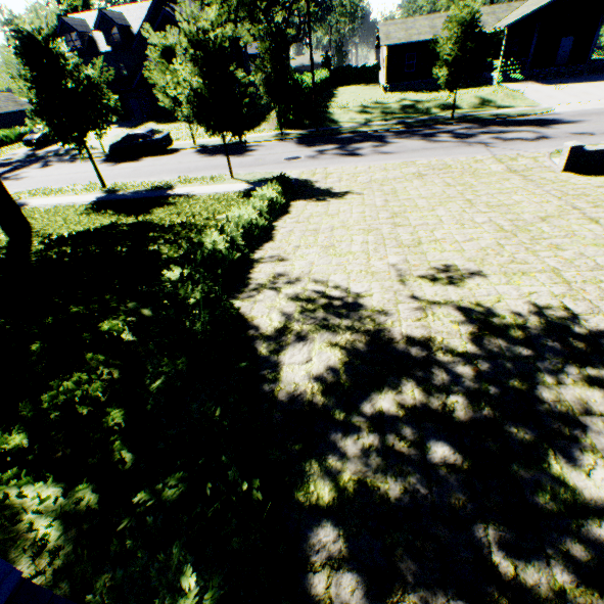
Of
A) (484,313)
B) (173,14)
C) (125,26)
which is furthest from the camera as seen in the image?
(125,26)

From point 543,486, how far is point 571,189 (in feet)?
34.3

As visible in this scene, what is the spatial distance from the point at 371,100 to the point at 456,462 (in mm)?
36412

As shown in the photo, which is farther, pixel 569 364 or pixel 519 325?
pixel 519 325

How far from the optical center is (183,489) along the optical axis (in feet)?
8.29

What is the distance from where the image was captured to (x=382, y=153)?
678 inches

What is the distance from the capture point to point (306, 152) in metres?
19.5

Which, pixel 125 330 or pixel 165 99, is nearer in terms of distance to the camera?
pixel 125 330

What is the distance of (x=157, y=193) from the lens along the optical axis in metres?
15.4

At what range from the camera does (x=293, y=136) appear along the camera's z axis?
24179 millimetres

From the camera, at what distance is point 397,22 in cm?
3662

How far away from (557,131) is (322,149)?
40.9ft

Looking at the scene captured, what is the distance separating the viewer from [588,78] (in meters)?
28.6

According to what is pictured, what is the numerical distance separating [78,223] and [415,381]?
1260cm

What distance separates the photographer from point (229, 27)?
2762 cm

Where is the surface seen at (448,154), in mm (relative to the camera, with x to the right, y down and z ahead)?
(6987, -7025, 15605)

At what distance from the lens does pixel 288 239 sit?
27.2ft

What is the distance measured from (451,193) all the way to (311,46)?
1741 centimetres

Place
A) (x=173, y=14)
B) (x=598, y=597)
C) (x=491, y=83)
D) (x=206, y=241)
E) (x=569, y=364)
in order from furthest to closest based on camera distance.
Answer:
(x=491, y=83) → (x=173, y=14) → (x=206, y=241) → (x=569, y=364) → (x=598, y=597)

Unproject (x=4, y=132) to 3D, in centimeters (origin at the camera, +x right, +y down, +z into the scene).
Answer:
(-3984, -2274, 4436)

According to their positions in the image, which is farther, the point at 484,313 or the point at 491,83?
the point at 491,83

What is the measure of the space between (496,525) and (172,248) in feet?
22.8

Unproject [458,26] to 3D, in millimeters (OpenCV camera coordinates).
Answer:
(9263, -16322, 19393)
